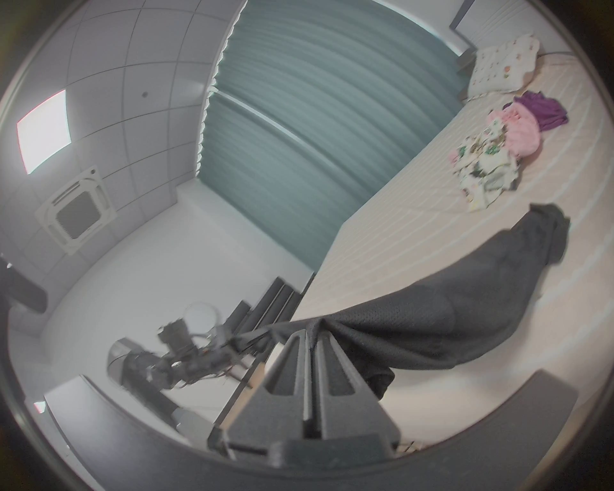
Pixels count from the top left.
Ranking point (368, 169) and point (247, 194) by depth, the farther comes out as point (247, 194).
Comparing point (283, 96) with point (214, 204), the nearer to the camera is point (283, 96).
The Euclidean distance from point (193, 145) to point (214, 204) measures 1.1 m.
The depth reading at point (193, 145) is 2.1 m.
